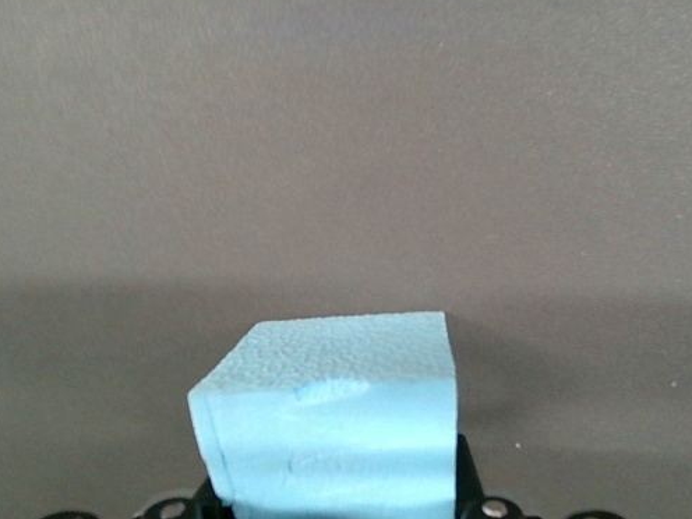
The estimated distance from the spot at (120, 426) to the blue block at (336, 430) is 0.106 metres.
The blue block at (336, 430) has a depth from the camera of 0.114 metres.
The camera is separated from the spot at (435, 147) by 0.161 metres.
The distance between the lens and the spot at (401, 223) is 0.165 metres.
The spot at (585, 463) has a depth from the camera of 0.169 metres.
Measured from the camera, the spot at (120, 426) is 0.187 metres away.
